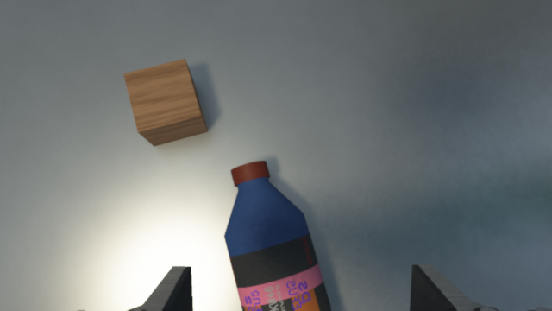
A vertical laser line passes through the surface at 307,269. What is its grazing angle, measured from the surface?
50 deg
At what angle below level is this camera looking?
78 deg
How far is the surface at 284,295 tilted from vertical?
89 deg
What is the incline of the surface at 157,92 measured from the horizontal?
0 deg
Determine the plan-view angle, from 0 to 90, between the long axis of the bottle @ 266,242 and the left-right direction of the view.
74 deg
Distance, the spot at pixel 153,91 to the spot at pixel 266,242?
5.8 inches
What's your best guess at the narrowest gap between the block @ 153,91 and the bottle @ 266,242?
1.9 inches
